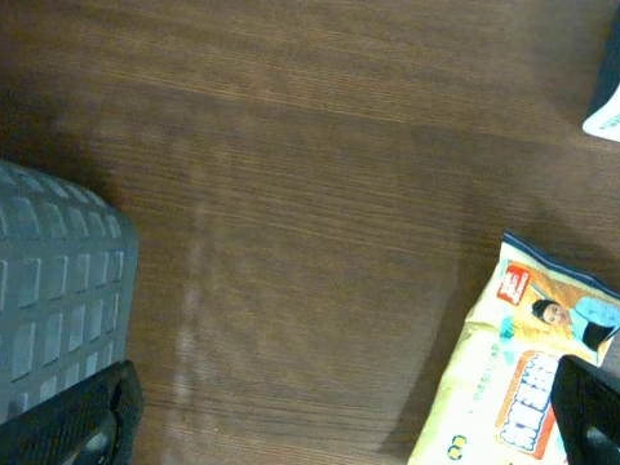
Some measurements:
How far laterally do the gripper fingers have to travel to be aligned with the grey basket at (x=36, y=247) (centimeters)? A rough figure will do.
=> 16 centimetres left
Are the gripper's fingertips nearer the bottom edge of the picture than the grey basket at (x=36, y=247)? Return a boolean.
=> True
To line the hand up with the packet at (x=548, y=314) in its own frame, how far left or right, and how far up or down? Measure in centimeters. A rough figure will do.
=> 14 centimetres right, then 11 centimetres down
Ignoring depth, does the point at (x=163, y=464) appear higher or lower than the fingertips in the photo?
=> Lower
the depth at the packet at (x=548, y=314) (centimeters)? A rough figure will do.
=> 30 centimetres
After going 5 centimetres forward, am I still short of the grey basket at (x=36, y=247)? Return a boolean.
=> True
